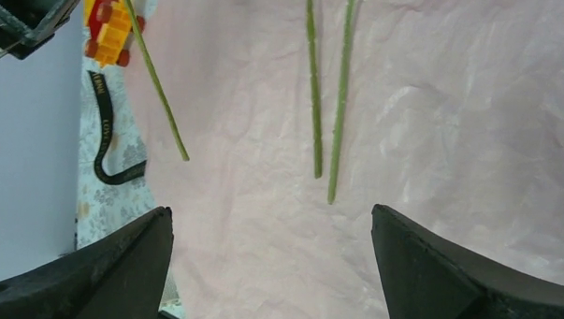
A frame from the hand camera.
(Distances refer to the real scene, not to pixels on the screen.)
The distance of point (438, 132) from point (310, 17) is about 15.8cm.
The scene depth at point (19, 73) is 78.6cm.
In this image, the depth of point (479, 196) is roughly 26.6cm.
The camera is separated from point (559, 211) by 23.4cm.
